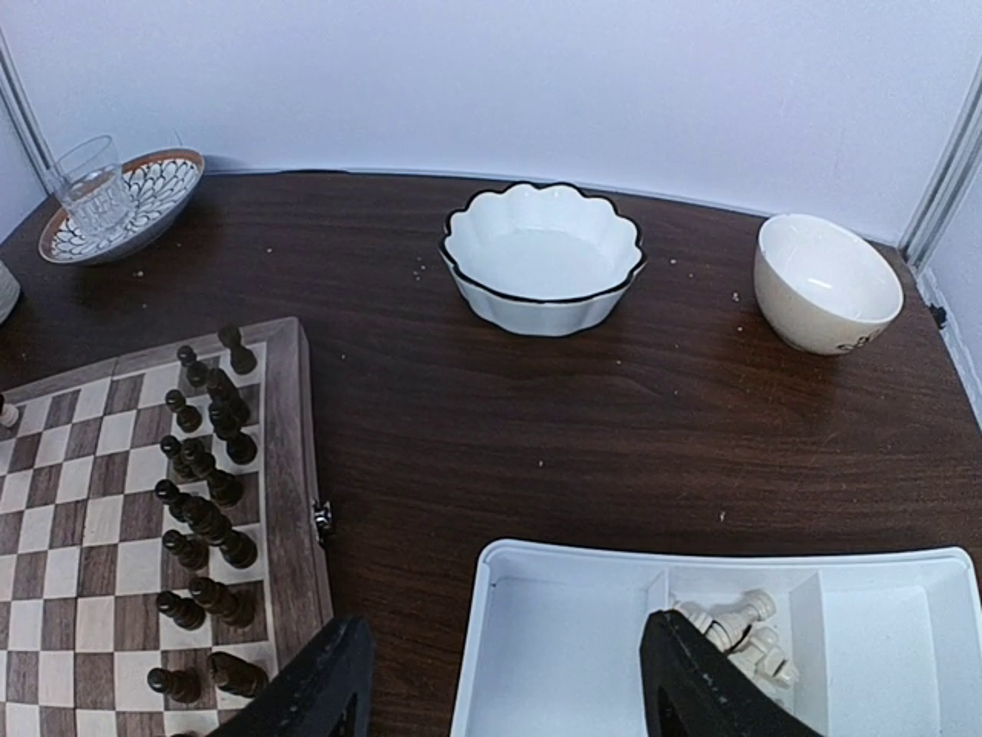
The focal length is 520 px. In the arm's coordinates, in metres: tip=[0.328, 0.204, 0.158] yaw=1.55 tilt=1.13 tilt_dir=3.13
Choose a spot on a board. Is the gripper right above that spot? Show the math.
Board: at (86, 567)
Where the gripper would land: (514, 699)
Offset right in the image: about -0.231 m
Offset up in the image: about 0.036 m
Image right, in the arm's axes = (cos(yaw), sin(yaw)) = (cos(1.55), sin(1.55)) = (0.021, 1.000)
Image up, in the arm's axes = (-sin(yaw), cos(yaw)) = (-1.000, 0.021)
Move = offset right * image right + offset up * image up = -0.231 * (0.021, 1.000) + 0.036 * (-1.000, 0.021) = (-0.041, -0.230) m
New position = tip + move = (0.328, 0.204) + (-0.041, -0.230) = (0.287, -0.026) m
Length of the move = sqrt((-0.041)^2 + (-0.230)^2) = 0.234 m
Lined up (within 0.02 m)? 0.234 >= 0.02, so no
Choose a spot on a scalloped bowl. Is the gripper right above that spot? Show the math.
Scalloped bowl: at (543, 260)
Where the gripper would land: (514, 699)
Offset right in the image: about 0.030 m
Offset up in the image: about 0.295 m
Image right, in the arm's axes = (cos(yaw), sin(yaw)) = (cos(1.55), sin(1.55)) = (0.021, 1.000)
Image up, in the arm's axes = (-sin(yaw), cos(yaw)) = (-1.000, 0.021)
Move = offset right * image right + offset up * image up = 0.030 * (0.021, 1.000) + 0.295 * (-1.000, 0.021) = (-0.294, 0.036) m
New position = tip + move = (0.328, 0.204) + (-0.294, 0.036) = (0.034, 0.240) m
Length of the move = sqrt((-0.294)^2 + 0.036^2) = 0.296 m
Lined up (within 0.02 m)? 0.296 >= 0.02, so no
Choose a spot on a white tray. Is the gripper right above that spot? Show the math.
White tray: at (881, 630)
Where the gripper would land: (514, 699)
Offset right in the image: about 0.203 m
Offset up in the image: about 0.005 m
Image right, in the arm's axes = (cos(yaw), sin(yaw)) = (cos(1.55), sin(1.55)) = (0.021, 1.000)
Image up, in the arm's axes = (-sin(yaw), cos(yaw)) = (-1.000, 0.021)
Move = offset right * image right + offset up * image up = 0.203 * (0.021, 1.000) + 0.005 * (-1.000, 0.021) = (-0.001, 0.203) m
New position = tip + move = (0.328, 0.204) + (-0.001, 0.203) = (0.327, 0.407) m
Length of the move = sqrt((-0.001)^2 + 0.203^2) = 0.203 m
Lined up (within 0.02 m)? 0.203 >= 0.02, so no
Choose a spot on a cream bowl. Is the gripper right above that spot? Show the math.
Cream bowl: at (830, 292)
Where the gripper would land: (514, 699)
Offset right in the image: about 0.256 m
Offset up in the image: about 0.250 m
Image right, in the arm's axes = (cos(yaw), sin(yaw)) = (cos(1.55), sin(1.55)) = (0.021, 1.000)
Image up, in the arm's axes = (-sin(yaw), cos(yaw)) = (-1.000, 0.021)
Move = offset right * image right + offset up * image up = 0.256 * (0.021, 1.000) + 0.250 * (-1.000, 0.021) = (-0.245, 0.261) m
New position = tip + move = (0.328, 0.204) + (-0.245, 0.261) = (0.083, 0.465) m
Length of the move = sqrt((-0.245)^2 + 0.261^2) = 0.358 m
Lined up (within 0.02 m)? 0.358 >= 0.02, so no
